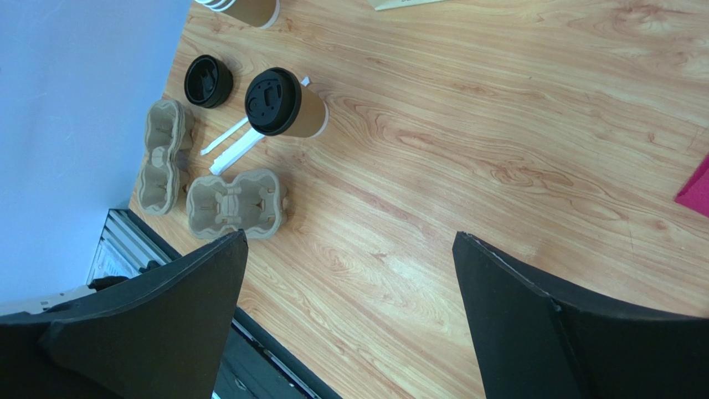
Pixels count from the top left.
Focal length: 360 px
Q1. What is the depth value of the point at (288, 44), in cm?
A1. approximately 58.3 cm

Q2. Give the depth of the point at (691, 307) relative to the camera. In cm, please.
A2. approximately 31.8 cm

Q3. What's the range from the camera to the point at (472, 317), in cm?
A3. approximately 12.8 cm

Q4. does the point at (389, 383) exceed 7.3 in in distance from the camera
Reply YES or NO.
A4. YES

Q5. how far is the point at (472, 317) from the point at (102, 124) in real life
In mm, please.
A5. approximately 865 mm

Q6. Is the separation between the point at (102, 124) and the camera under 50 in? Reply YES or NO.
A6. YES

